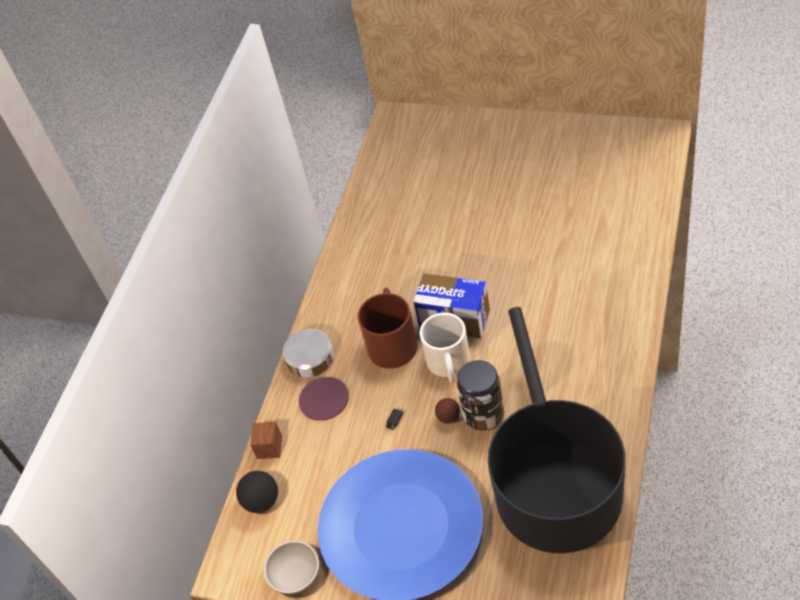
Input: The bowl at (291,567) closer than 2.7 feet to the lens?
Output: no
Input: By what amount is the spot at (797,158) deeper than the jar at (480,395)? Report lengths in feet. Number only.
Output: 4.9
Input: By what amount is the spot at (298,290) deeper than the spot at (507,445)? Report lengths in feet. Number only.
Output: 3.1
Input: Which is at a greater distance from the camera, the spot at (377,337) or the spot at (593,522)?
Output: spot at (377,337)
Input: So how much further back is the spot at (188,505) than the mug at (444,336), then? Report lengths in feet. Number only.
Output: 1.0
